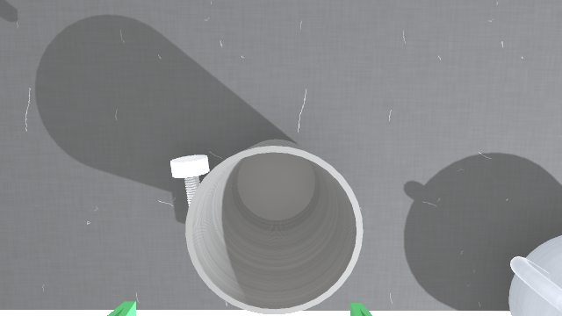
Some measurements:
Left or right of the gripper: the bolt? Should be left.
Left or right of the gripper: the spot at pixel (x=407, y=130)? Should be right.
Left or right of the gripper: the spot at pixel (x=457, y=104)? Should be right.
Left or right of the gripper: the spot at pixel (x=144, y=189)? Should be left.
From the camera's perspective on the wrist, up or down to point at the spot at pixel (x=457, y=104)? It's up.
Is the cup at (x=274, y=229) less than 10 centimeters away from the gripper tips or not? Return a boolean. false
